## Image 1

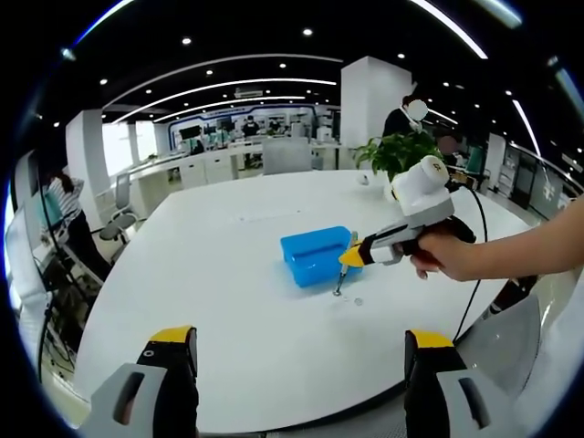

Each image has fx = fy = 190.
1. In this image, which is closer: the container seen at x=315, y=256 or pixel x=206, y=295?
Pixel x=206, y=295 is nearer the lens.
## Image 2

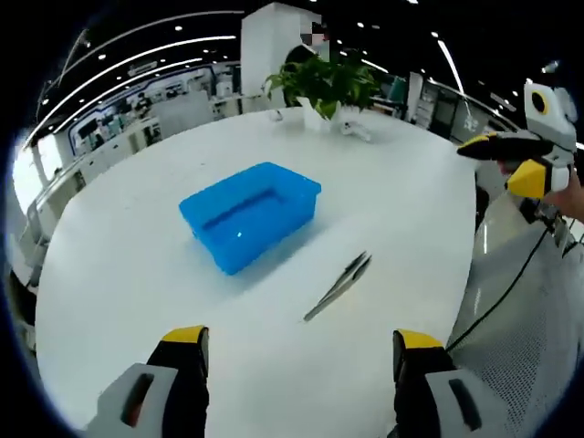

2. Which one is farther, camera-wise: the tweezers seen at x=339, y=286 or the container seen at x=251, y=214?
The farther one is the container.
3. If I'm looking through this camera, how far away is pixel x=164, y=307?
Close to 6.9 inches.
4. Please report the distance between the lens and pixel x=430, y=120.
The camera is 157.1 inches from pixel x=430, y=120.
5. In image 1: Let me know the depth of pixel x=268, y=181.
Roughly 39.9 inches from the viewpoint.
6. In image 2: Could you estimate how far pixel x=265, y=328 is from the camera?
Around 6.9 inches.
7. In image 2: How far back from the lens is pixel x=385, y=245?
It's 10.0 inches away.
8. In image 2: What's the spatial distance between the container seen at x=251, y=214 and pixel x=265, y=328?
approx 6.6 inches
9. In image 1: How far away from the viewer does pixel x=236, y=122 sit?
The camera is 157.1 inches from pixel x=236, y=122.
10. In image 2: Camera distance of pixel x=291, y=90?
The depth is 20.5 inches.
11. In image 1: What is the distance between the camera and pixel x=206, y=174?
Roughly 86.1 inches.
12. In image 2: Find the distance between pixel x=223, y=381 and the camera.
The camera is 5.1 inches from pixel x=223, y=381.
